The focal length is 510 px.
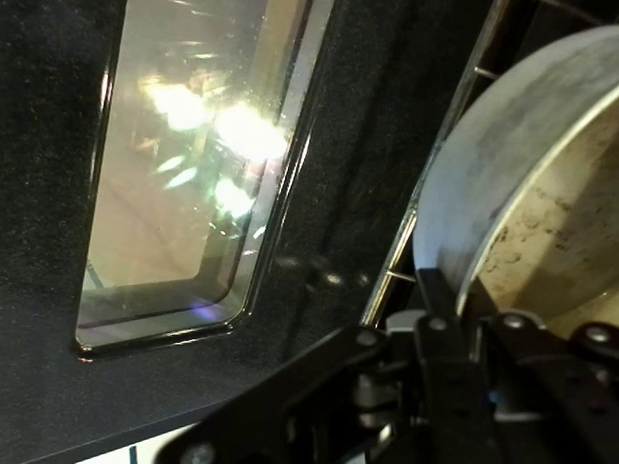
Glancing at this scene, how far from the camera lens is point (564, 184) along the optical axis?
0.202 meters

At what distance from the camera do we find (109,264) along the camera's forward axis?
39.4cm

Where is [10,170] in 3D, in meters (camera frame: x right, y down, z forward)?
(-0.147, -0.030, 0.269)

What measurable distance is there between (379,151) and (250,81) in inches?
4.80

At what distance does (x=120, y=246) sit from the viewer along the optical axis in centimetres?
39.4

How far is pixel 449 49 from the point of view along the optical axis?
421mm

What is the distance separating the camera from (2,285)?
297 mm

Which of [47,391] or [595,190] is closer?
[595,190]

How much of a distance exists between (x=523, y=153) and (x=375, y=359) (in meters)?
0.066

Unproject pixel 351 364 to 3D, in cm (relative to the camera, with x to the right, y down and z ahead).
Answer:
(0.9, 2.9, 10.9)

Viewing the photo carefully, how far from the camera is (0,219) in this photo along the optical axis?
0.914 ft

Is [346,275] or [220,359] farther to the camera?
[346,275]

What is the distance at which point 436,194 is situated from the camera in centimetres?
17.1

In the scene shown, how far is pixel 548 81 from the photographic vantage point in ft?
0.460

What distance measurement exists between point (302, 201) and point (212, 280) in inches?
4.45

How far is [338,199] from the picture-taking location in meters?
0.433

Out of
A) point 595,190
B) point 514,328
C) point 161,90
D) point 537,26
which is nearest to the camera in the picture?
point 514,328

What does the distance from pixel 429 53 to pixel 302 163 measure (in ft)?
0.456

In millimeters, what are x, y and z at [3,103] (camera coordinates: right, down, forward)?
(-141, -60, 253)

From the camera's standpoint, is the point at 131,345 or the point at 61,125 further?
the point at 131,345

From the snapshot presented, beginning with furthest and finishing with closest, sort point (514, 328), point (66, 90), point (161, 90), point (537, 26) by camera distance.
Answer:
point (161, 90) → point (66, 90) → point (537, 26) → point (514, 328)

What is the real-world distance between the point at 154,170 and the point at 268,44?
0.122 metres

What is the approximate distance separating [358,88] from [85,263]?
0.223 metres
